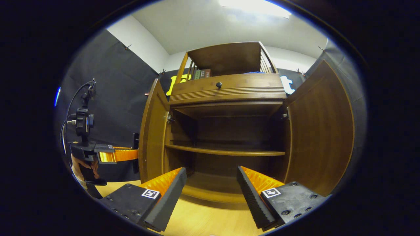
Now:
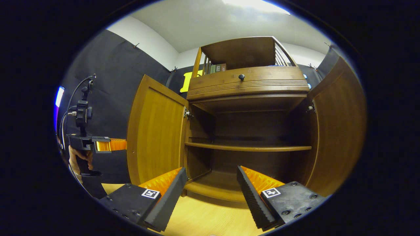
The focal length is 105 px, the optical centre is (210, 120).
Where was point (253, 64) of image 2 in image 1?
[238, 70]
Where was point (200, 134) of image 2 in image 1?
[182, 138]
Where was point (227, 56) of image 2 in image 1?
[212, 62]
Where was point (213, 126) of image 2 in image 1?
[195, 130]
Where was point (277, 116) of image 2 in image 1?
[257, 121]
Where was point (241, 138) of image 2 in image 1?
[222, 142]
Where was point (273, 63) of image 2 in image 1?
[257, 69]
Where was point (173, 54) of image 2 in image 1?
[163, 56]
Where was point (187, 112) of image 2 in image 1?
[169, 116]
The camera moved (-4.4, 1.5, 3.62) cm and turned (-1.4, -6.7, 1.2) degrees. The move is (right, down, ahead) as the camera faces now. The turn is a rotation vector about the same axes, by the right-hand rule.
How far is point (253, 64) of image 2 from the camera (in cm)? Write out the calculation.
Same point in image 1: (238, 70)
Lens distortion: too large to triangulate
Estimated depth ≈ 75.9 cm
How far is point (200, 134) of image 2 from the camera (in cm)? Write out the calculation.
Same point in image 1: (182, 138)
Lens distortion: small
Corrected for the turn = (182, 138) rotated by (1.4, 6.7, -1.2) degrees = (195, 135)
Parallax in x = 195 - 200 = -5 px, too small to triangulate
Estimated depth ≈ 63.2 cm
